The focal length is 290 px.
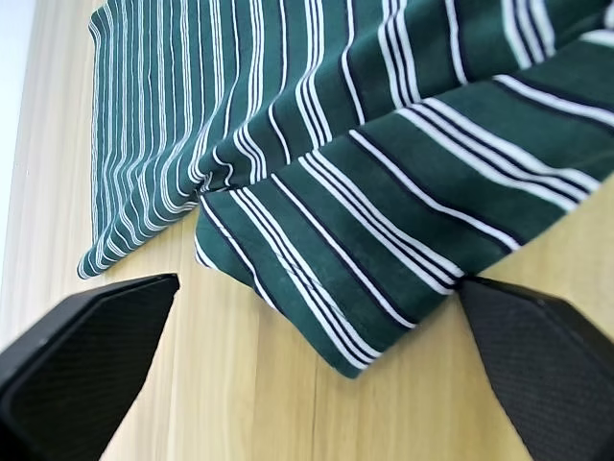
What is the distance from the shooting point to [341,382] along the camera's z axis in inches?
4.65

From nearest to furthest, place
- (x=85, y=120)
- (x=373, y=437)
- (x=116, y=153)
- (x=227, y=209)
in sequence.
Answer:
(x=373, y=437)
(x=227, y=209)
(x=116, y=153)
(x=85, y=120)

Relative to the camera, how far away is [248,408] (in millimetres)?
148

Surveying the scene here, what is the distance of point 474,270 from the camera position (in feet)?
0.301

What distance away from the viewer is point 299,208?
0.119 meters

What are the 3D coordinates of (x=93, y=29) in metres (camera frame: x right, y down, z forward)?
(-0.244, -0.247, 0.320)

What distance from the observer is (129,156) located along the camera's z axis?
0.807 feet

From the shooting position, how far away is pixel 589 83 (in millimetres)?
74

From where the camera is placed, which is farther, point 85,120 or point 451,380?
point 85,120

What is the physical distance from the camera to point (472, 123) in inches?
3.48

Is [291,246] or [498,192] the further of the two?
[291,246]

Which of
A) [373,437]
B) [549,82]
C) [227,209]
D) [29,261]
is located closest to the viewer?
[549,82]

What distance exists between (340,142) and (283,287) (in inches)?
2.44

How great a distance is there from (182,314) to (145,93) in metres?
0.183

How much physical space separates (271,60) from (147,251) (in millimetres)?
163

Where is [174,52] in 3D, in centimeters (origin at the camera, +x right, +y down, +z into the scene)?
(-10.0, -14.4, 21.2)

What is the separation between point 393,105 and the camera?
0.341ft

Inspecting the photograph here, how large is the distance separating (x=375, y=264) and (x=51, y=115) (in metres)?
0.566

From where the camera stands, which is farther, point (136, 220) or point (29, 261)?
point (29, 261)

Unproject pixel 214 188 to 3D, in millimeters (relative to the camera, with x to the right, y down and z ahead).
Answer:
(-55, -35, 163)

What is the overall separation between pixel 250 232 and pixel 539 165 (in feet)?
0.342

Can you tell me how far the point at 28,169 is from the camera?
508 mm
